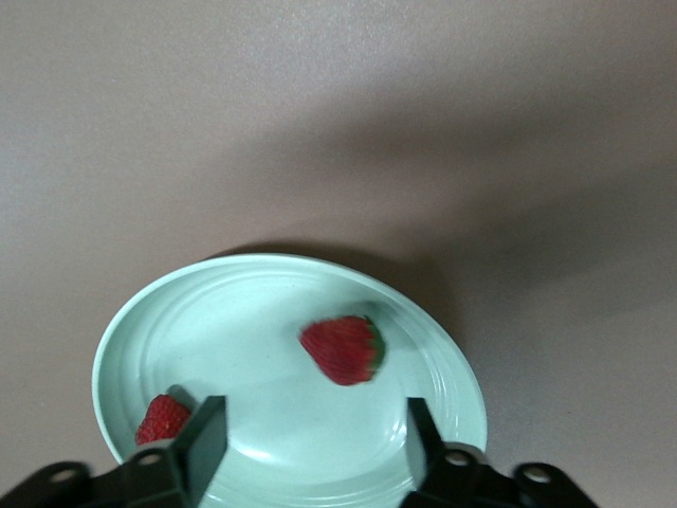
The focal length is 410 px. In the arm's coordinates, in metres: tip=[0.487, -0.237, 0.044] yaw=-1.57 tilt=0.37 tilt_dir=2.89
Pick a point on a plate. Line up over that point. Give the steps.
Plate: at (138, 328)
Going straight down, the gripper lands at: (323, 374)
Offset right in the picture ~ -0.094 m
Offset up in the picture ~ 0.011 m
Picture right, in the arm's axes = (cos(yaw), sin(yaw)) = (cos(-1.57), sin(-1.57)) = (0.001, -1.000)
Picture up, in the arm's axes = (-sin(yaw), cos(yaw)) = (1.000, 0.001)
Move = offset right * picture right + offset up * picture up = -0.094 * (0.001, -1.000) + 0.011 * (1.000, 0.001) = (0.011, 0.094) m
Target = tip + move = (0.487, -0.237) + (0.011, 0.094) = (0.498, -0.143) m
Length of the move = sqrt(0.011**2 + 0.094**2) = 0.095 m
Lined up to begin with (within 0.02 m)? 0.095 >= 0.02, so no
